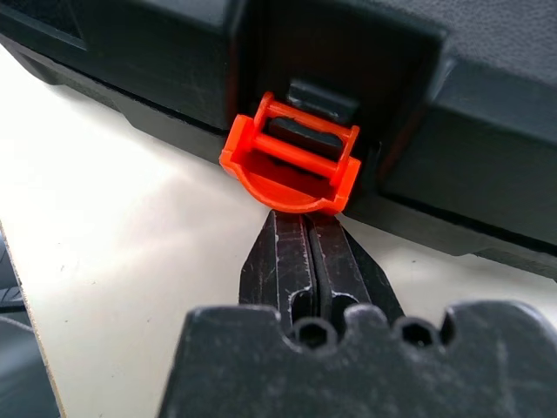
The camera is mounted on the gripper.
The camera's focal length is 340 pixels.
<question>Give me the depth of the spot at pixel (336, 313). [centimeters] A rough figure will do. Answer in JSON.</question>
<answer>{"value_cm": 6}</answer>
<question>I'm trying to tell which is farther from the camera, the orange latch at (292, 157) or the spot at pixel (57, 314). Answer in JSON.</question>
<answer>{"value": "spot at pixel (57, 314)"}</answer>
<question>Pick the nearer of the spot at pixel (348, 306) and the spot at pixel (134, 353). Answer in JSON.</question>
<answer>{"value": "spot at pixel (348, 306)"}</answer>
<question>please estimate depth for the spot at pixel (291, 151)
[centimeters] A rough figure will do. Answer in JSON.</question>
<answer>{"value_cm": 7}</answer>
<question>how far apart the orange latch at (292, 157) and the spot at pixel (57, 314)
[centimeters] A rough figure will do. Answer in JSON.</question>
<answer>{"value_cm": 8}</answer>
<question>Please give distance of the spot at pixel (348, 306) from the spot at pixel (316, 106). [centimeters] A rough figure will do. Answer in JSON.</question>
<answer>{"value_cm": 4}</answer>
